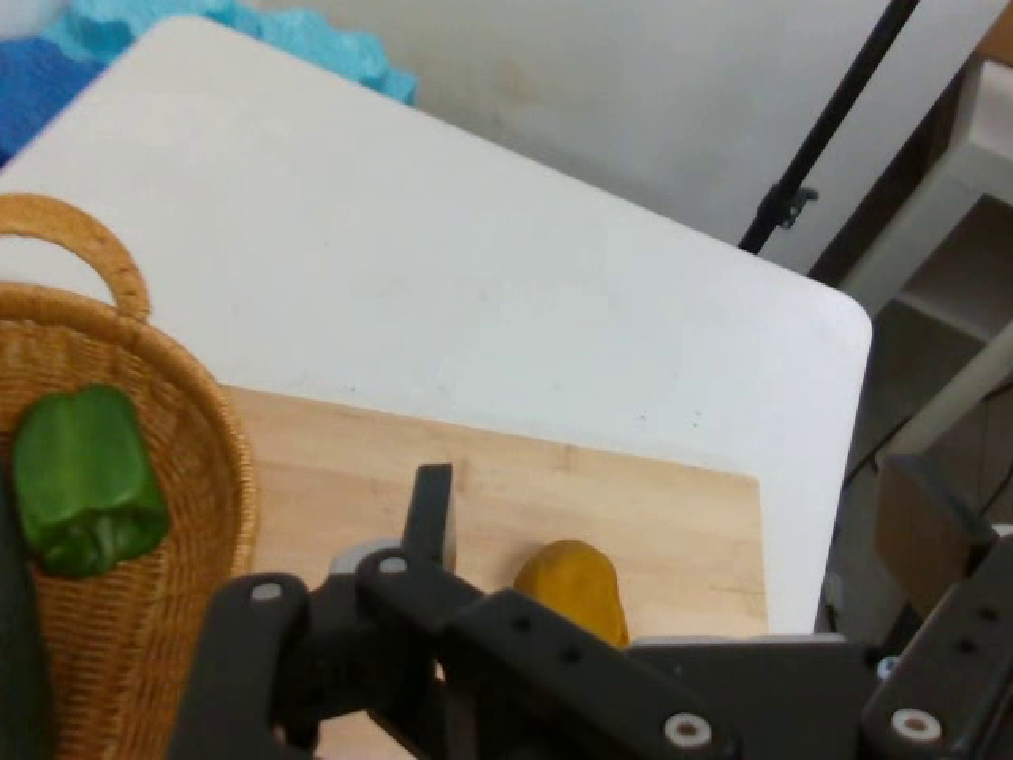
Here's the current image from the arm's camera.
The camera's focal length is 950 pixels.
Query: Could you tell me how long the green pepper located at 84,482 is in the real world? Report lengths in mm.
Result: ~90 millimeters
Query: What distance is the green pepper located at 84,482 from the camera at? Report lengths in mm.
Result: ~449 millimeters
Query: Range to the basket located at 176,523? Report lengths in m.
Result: ~0.507 meters
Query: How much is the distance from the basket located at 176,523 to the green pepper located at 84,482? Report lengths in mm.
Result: ~68 millimeters
